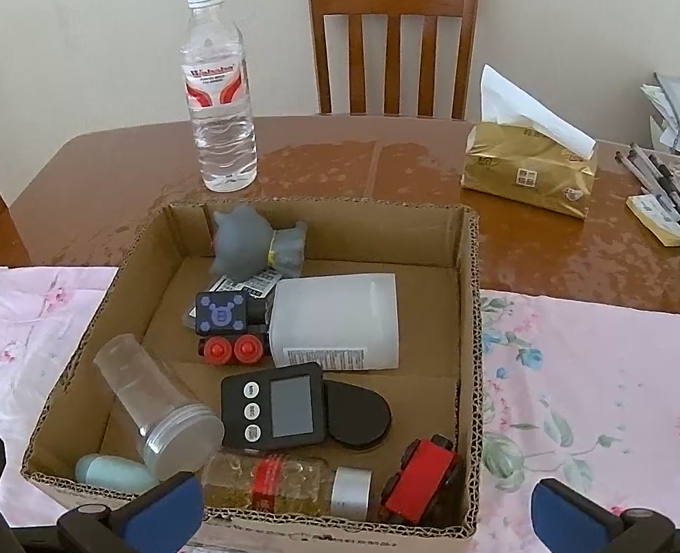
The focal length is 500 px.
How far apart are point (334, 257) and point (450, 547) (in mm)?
262

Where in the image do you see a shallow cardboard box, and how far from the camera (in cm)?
(472, 331), 28.6 cm

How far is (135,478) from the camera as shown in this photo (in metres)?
0.254

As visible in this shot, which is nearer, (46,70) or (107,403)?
(107,403)

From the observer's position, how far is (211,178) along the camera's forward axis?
525 millimetres

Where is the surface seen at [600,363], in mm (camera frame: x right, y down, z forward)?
(199, 61, 350)

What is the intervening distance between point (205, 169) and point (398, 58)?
78.3 cm

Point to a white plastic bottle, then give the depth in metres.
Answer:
(339, 321), 0.322 metres

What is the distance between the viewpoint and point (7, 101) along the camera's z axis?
1.365 meters

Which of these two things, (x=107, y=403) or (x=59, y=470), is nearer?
(x=59, y=470)

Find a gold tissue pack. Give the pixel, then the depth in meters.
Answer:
(531, 166), 0.461 meters

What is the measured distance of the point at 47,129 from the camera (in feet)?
4.719

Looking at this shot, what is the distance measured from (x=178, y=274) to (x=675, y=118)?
3.430 feet

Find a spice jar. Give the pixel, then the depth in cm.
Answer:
(284, 485), 24.4 cm

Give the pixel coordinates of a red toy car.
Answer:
[421, 485]

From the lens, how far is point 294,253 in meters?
0.373

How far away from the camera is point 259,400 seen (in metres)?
0.307

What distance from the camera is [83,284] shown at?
0.446 meters

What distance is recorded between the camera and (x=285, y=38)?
118.9 cm

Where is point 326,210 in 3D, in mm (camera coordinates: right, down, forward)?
(-10, -51, 394)

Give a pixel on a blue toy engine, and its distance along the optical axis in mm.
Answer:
(226,327), 332 mm

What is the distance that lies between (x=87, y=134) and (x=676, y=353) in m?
0.801

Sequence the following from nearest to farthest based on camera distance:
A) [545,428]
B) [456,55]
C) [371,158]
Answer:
[545,428] < [371,158] < [456,55]
